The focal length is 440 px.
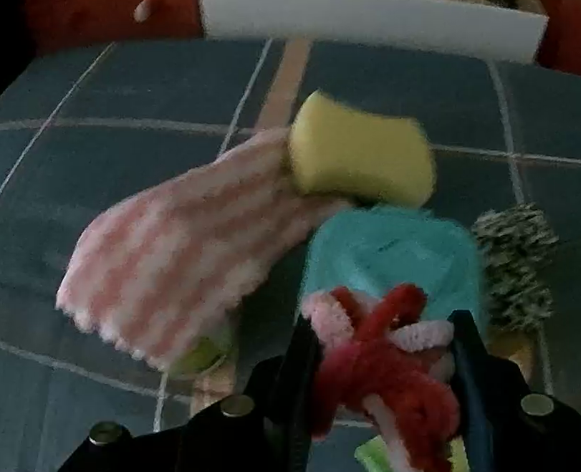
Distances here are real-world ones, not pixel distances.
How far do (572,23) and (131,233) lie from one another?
0.545 meters

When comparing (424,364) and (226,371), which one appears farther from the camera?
(226,371)

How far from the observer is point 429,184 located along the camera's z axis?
0.911ft

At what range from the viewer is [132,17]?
0.484 meters

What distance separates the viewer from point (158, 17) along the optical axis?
0.479 metres

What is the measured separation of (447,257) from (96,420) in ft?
0.740

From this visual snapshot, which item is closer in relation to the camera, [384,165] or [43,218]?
[384,165]

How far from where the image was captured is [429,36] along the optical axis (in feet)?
1.419

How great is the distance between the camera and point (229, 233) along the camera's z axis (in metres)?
0.217

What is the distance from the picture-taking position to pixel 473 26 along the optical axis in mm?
414

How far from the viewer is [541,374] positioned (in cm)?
22.6

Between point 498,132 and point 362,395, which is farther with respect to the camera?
point 498,132

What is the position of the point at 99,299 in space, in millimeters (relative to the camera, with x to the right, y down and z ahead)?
(-79, 26, 166)

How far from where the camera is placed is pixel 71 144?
14.12 inches

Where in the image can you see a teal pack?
[392, 261]

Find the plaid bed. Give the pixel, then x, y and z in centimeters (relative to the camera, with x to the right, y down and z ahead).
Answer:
[94,121], at (-18.7, -10.2, 37.5)

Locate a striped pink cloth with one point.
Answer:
(175, 261)

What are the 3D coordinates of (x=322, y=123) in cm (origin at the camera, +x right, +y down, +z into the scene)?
(1.9, -7.1, 27.3)

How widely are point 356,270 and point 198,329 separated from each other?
0.076m

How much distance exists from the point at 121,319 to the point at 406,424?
122 millimetres
